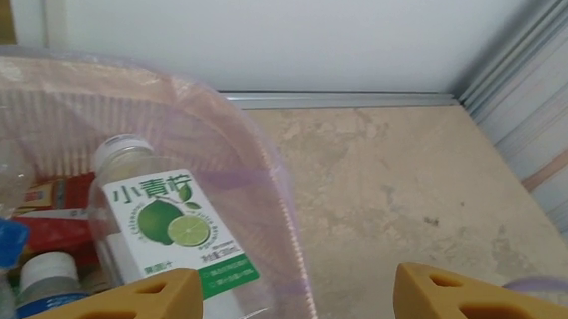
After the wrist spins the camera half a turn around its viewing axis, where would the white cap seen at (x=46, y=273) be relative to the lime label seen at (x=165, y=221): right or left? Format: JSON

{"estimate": "right"}

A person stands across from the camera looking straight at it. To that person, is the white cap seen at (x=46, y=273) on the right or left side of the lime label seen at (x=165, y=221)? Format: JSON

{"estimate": "right"}

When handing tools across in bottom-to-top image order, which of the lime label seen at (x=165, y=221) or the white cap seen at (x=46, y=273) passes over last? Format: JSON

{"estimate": "the lime label"}

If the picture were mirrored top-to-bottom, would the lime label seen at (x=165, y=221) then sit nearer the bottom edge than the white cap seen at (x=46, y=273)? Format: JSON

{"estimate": "yes"}

